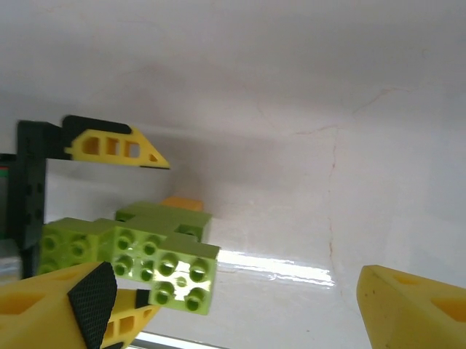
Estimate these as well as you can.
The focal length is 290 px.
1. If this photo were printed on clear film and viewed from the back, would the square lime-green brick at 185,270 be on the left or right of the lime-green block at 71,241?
left
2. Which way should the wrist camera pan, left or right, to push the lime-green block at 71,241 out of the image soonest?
right
